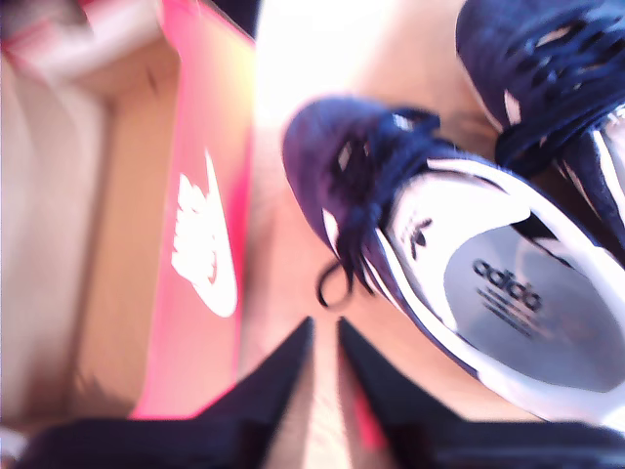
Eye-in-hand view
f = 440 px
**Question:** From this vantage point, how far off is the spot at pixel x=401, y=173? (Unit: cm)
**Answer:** In this image, the depth of the spot at pixel x=401, y=173 is roughly 20.4 cm.

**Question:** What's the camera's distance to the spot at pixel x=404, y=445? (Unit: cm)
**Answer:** The spot at pixel x=404, y=445 sits 6.4 cm from the camera.

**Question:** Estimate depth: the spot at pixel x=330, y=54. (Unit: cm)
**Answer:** Measured from the camera, the spot at pixel x=330, y=54 is 37.5 cm away.

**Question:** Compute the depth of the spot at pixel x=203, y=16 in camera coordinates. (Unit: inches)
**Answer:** The camera sees the spot at pixel x=203, y=16 at a depth of 13.2 in.

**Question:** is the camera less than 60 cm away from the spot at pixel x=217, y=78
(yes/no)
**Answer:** yes

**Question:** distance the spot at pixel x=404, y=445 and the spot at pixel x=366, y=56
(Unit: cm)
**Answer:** Measured in 3D, the distance from the spot at pixel x=404, y=445 to the spot at pixel x=366, y=56 is 33.9 cm.

